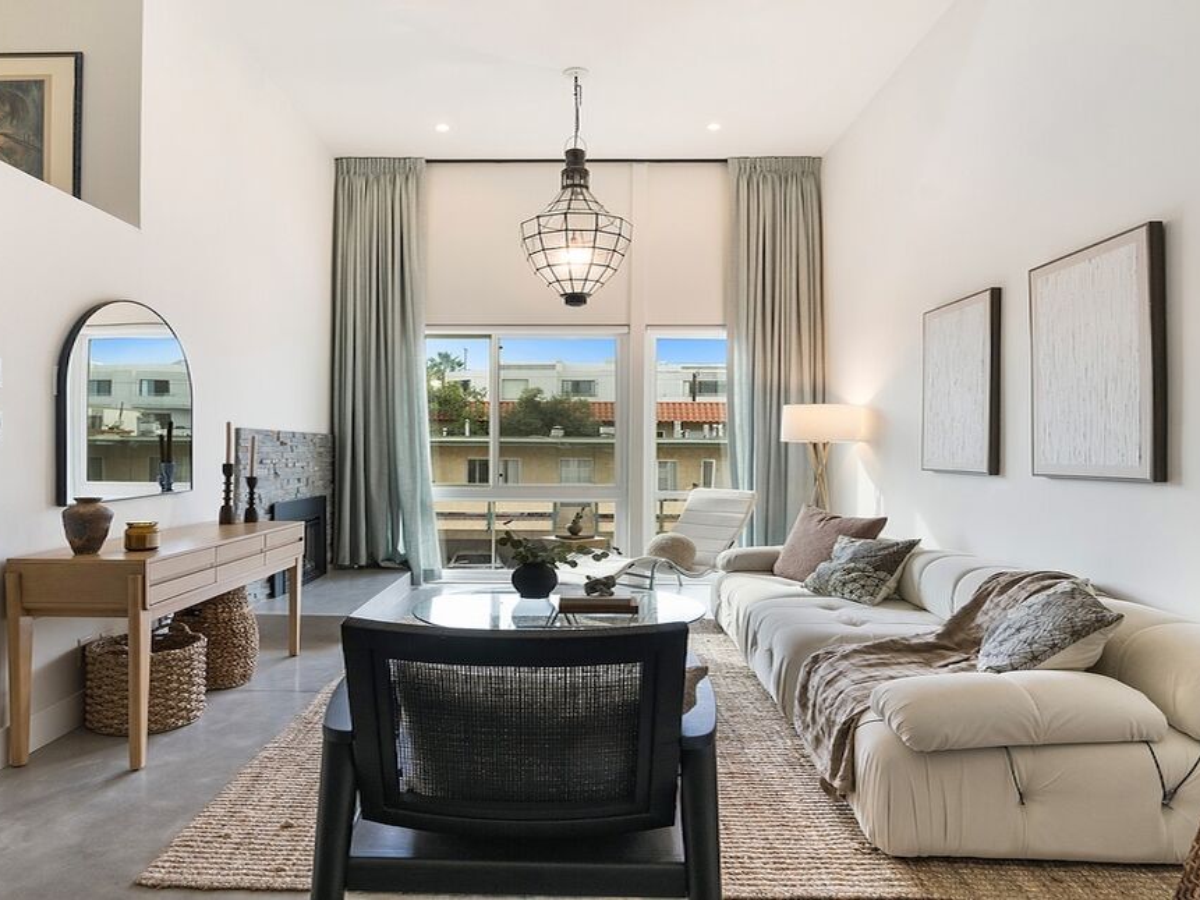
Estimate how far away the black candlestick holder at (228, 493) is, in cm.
390.0
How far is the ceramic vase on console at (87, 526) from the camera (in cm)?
271.7
